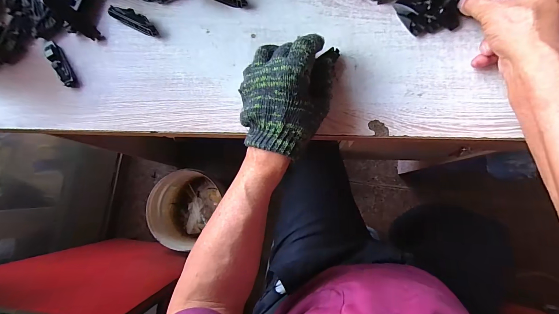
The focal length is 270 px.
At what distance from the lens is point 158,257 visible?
88.5 centimetres

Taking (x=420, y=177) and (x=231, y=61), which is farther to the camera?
(x=420, y=177)

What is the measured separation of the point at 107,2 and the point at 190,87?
190 millimetres

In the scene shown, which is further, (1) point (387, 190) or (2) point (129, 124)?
(1) point (387, 190)

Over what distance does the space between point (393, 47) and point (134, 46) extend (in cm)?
36.2

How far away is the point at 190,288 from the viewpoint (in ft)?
1.023

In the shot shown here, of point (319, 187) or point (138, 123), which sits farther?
point (319, 187)

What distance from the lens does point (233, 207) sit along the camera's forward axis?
318 millimetres

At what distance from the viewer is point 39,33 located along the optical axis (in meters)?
0.387

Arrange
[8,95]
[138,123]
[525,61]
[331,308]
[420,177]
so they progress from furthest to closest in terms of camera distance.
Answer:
[420,177]
[8,95]
[138,123]
[331,308]
[525,61]

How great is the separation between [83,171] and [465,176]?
1493mm

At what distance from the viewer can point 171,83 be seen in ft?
1.226

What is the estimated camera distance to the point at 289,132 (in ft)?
0.967

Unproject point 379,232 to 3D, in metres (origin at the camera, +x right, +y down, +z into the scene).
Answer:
(0.387, 0.291, 1.045)

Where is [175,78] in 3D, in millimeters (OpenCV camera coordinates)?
(-146, -111, 375)

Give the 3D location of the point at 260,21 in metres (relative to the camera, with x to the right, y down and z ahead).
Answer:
(-0.027, -0.190, 0.378)

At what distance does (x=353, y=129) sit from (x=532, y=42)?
0.606 feet

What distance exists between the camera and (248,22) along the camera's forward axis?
378 millimetres

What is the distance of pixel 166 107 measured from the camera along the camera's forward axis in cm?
37.1

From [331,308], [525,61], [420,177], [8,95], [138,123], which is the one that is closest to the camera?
[525,61]

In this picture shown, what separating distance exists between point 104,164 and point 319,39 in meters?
1.289

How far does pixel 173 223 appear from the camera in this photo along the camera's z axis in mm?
1017

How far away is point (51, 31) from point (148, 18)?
0.145 m
